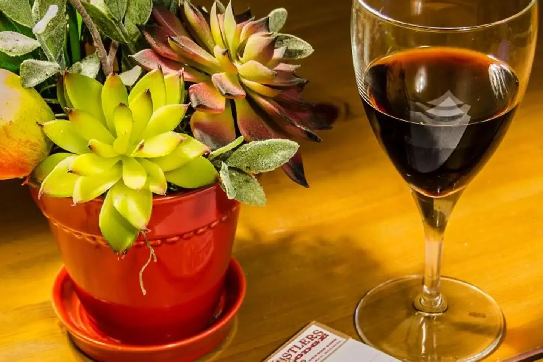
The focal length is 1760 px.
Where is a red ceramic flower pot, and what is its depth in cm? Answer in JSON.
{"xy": [164, 279], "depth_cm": 88.2}
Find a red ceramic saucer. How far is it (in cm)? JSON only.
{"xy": [145, 351], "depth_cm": 90.9}
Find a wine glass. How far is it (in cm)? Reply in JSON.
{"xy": [439, 124], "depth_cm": 85.6}
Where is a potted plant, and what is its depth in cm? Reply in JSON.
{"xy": [121, 116], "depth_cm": 82.1}
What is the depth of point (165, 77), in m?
0.828
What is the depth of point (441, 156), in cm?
86.5
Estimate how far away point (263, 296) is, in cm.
96.9
